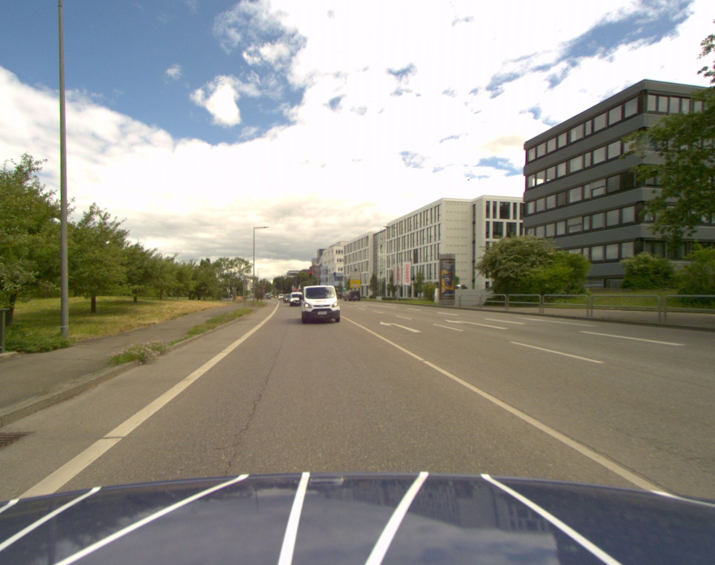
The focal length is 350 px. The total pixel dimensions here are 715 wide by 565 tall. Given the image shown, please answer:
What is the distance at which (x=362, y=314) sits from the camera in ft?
82.0

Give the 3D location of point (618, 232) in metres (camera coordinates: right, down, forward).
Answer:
(24.68, -4.68, 38.27)

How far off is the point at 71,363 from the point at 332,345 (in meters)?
6.97

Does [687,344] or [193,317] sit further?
[193,317]

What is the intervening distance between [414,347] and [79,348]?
31.7 feet

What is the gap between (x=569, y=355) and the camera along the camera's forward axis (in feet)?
30.1

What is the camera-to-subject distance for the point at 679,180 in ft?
51.4

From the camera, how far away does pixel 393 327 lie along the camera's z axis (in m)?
15.9

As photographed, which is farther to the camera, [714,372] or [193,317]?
[193,317]

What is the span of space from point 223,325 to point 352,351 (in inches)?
373

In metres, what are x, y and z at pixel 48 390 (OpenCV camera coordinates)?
(-5.21, 1.81, 5.10)

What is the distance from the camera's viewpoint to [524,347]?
408 inches

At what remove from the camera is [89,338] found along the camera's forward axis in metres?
10.6

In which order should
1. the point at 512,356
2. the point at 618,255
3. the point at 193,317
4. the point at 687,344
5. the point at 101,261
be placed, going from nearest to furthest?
1. the point at 512,356
2. the point at 687,344
3. the point at 101,261
4. the point at 193,317
5. the point at 618,255

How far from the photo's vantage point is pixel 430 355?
9236 mm

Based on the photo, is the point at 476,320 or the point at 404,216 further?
the point at 404,216

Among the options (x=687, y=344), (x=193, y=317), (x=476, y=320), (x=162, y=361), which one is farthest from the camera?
(x=193, y=317)

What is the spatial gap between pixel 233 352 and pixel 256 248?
3660cm

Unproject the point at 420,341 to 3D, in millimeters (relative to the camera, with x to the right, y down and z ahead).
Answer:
(1907, 1935, 11616)

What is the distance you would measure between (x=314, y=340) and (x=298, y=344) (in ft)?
3.33

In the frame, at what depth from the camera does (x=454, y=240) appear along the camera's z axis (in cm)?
6652

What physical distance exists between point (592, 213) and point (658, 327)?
1231 inches

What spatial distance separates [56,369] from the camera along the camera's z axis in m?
6.54
